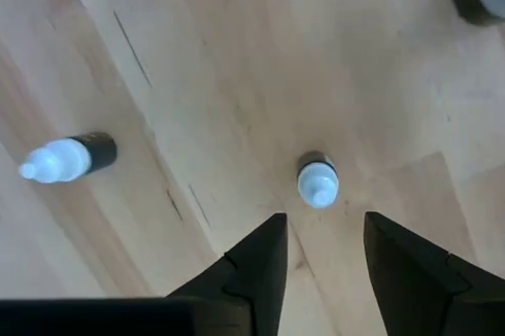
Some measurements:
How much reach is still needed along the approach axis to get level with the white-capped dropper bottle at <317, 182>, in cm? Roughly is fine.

About 3 cm.

